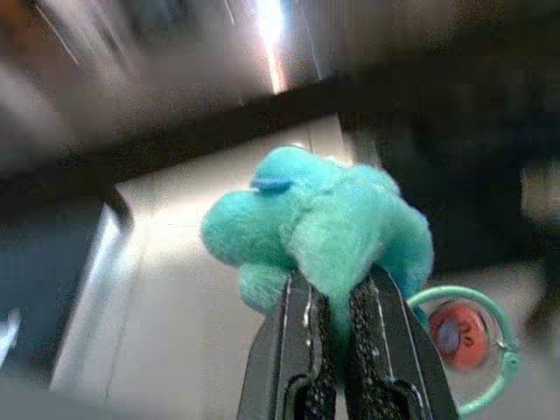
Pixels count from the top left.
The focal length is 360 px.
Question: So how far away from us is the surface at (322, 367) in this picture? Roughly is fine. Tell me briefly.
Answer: 7 cm from the camera.

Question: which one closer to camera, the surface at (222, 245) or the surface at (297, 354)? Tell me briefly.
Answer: Looks like the surface at (297, 354).

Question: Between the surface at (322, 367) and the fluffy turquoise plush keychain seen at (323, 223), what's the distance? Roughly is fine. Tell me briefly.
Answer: Around 4 cm.

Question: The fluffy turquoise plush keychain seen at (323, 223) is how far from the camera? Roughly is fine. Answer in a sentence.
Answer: It's roughly 9 cm from the lens.

